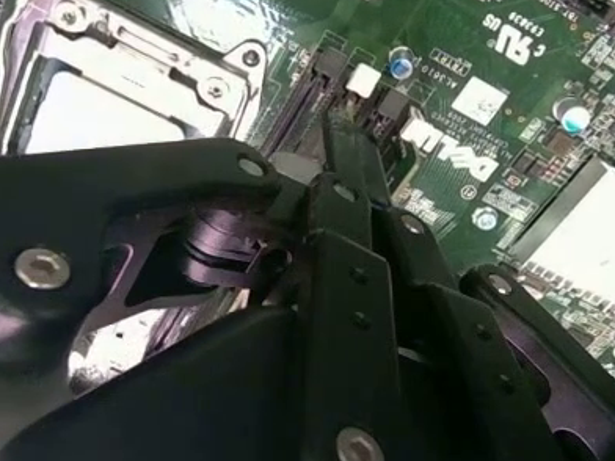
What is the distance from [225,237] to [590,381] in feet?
0.22

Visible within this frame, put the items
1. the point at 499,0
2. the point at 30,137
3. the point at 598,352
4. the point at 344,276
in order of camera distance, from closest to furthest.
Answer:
the point at 344,276 < the point at 499,0 < the point at 30,137 < the point at 598,352

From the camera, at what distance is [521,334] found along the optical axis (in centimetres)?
11.6

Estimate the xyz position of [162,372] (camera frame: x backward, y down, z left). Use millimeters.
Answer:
(-73, 16, 17)

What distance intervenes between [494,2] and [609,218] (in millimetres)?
78

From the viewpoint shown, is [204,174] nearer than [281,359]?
No

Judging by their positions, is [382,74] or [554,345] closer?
[554,345]

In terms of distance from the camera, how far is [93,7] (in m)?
0.17

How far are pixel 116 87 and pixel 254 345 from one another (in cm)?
12.5

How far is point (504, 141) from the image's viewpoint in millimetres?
193

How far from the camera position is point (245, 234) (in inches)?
4.51

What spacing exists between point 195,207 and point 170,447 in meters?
0.05

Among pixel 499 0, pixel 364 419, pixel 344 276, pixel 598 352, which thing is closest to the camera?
pixel 364 419

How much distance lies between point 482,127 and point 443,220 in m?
0.04

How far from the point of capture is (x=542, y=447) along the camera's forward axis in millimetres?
81

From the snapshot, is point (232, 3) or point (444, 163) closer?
point (232, 3)

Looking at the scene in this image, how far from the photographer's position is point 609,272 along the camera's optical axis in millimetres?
207

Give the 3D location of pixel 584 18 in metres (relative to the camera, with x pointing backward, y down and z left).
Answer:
(-0.171, -0.060, -0.078)

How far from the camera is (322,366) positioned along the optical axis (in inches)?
2.99

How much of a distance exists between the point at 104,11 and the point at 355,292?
0.12 meters

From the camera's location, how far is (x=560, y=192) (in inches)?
7.94

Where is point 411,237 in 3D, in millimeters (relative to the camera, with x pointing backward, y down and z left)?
(-129, 1, -21)

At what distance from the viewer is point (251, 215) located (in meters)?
0.12
